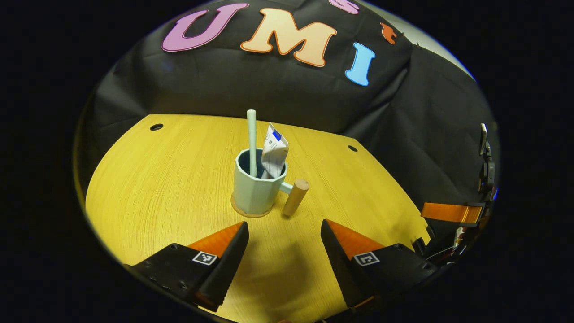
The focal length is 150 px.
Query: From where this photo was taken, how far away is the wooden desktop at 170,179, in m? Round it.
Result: 0.22 m
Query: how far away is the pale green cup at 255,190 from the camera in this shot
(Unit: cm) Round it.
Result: 18 cm
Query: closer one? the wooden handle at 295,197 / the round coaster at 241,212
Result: The wooden handle
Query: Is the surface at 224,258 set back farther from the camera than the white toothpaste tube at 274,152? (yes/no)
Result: No
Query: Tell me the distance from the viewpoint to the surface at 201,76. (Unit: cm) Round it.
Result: 35 cm
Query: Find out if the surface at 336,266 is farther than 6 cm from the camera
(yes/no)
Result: Yes
